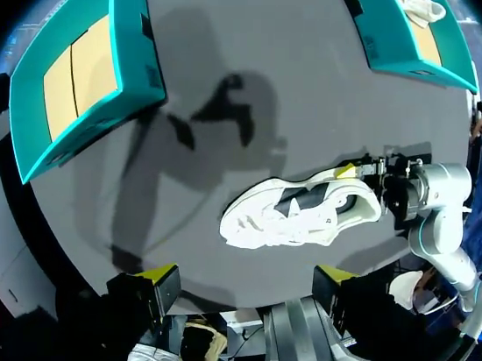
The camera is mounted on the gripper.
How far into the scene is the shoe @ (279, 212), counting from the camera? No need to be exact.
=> about 12 inches
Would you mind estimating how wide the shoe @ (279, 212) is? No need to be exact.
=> about 4 inches
